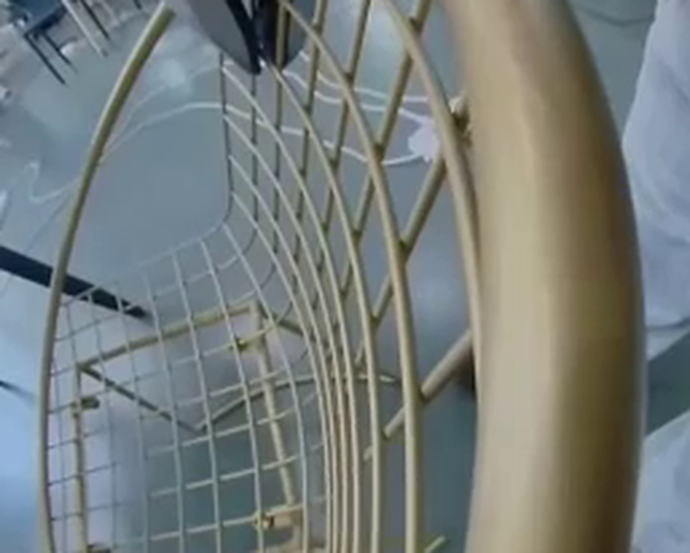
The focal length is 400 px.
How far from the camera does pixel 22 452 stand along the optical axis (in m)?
1.002

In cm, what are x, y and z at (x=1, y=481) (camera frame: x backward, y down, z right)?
(-97.0, 56.1, -111.2)

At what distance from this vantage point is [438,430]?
74.0cm

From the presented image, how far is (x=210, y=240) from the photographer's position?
3.754ft

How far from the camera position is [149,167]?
57.79 inches

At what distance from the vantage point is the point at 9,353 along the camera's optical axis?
1.244m

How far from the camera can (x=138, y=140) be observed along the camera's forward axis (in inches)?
63.61

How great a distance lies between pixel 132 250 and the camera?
1.240 metres

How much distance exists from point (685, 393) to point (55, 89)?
358.5 centimetres

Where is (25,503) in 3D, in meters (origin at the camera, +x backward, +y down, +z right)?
(-0.907, 0.592, -0.966)

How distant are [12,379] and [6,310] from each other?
352 millimetres

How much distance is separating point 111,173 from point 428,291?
133.4cm

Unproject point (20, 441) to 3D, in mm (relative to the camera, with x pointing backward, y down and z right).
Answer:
(-1026, 443, -1034)

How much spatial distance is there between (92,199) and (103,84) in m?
1.145

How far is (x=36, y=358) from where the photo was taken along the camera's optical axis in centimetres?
118.4

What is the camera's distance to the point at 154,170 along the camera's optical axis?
1447mm

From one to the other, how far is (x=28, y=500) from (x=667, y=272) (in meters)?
1.535
